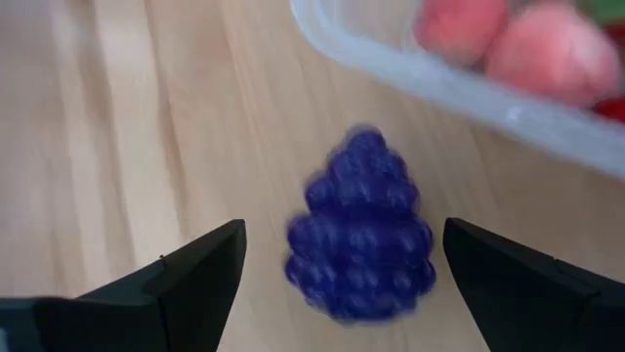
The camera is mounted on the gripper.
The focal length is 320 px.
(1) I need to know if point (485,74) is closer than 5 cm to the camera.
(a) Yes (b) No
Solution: (b) No
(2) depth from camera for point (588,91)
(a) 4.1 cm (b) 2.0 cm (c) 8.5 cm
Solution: (c) 8.5 cm
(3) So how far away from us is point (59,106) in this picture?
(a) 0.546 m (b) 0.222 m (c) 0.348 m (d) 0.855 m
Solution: (b) 0.222 m
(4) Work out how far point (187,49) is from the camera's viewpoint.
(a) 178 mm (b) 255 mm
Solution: (a) 178 mm
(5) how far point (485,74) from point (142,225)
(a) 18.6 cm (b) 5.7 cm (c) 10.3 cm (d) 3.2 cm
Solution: (a) 18.6 cm
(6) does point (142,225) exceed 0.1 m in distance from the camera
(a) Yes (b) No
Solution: (a) Yes
